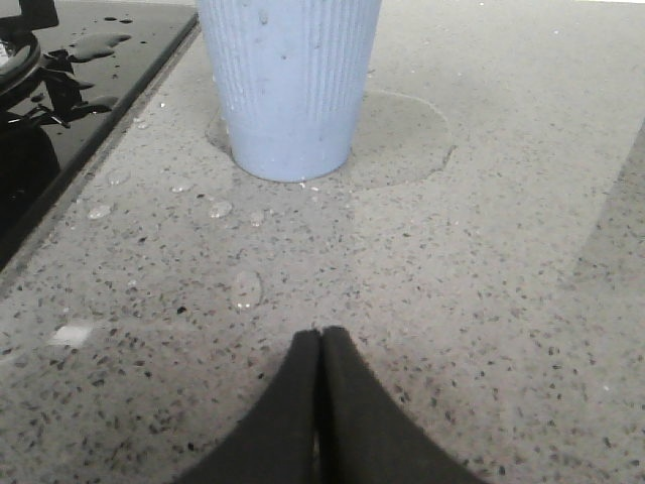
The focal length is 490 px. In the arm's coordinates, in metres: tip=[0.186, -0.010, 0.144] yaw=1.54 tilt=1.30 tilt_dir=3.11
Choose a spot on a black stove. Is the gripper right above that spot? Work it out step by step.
Black stove: at (79, 59)
Spot straight below the gripper: (330, 425)
Gap right in the picture ≈ -0.148 m
Gap up in the picture ≈ 0.239 m
Picture right, in the arm's axes = (cos(yaw), sin(yaw)) = (cos(1.54), sin(1.54)) = (0.031, 1.000)
Picture up, in the arm's axes = (-sin(yaw), cos(yaw)) = (-1.000, 0.031)
Move = gap right × picture right + gap up × picture up = -0.148 × (0.031, 1.000) + 0.239 × (-1.000, 0.031) = (-0.244, -0.141) m
New position = tip + move = (0.186, -0.010) + (-0.244, -0.141) = (-0.058, -0.151) m
Distance to move = √((-0.244)² + (-0.141)²) = 0.282 m
Lined up (within 0.02 m)? 0.282 ≥ 0.02, so no
